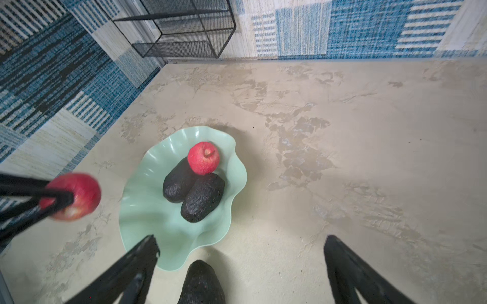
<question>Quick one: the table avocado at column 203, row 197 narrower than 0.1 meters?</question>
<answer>Yes</answer>
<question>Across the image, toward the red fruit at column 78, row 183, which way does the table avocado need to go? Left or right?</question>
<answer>left</answer>
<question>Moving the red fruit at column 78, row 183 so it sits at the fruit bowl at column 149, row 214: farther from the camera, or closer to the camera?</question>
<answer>farther</answer>
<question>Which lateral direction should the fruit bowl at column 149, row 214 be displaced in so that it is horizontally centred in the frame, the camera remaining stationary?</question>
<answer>right</answer>
